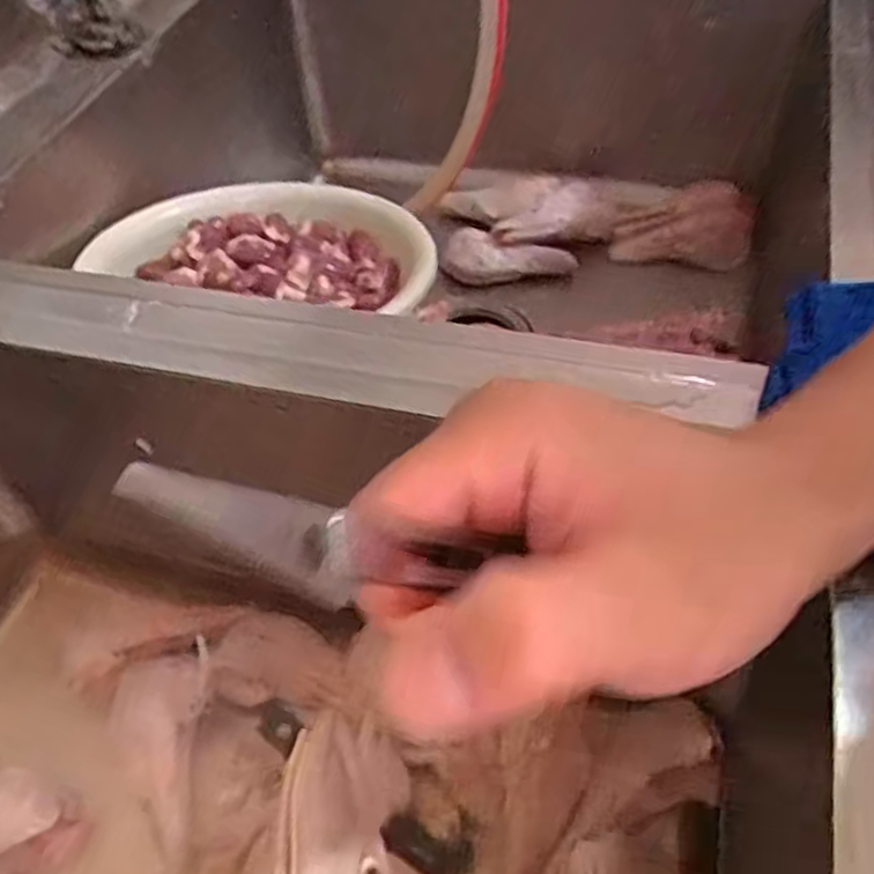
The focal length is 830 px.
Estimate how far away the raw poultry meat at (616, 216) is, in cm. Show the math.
Opposite edges: (440, 206), (755, 214)
Real size: about 32.1 cm
Apparent size = sqrt((755 - 440)^2 + (214 - 206)^2) = 315 px
Depth = focal length * real size / apparent size = 830 * 32.1 / 315 = 84.6 cm
